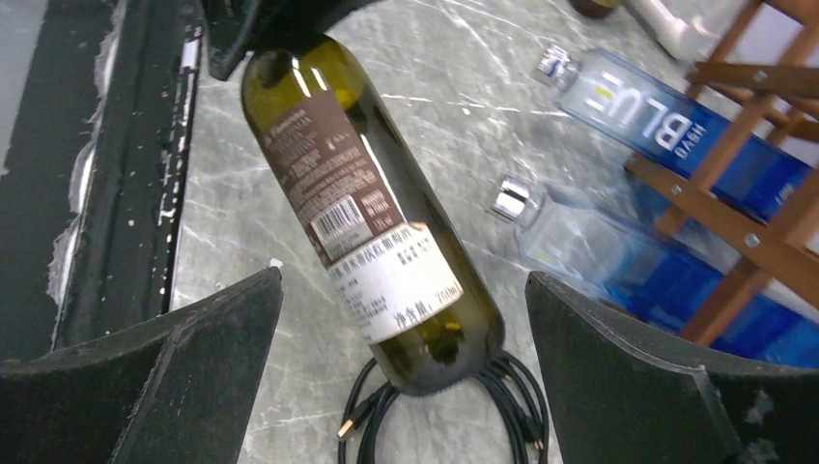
Question: Could you work out the 3D offset from the gripper's fingertips to the barcode label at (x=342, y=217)? Three numbers please, in centimeters, along the camera axes: x right, y down, z forward.
Answer: (-3.1, -2.5, 5.8)

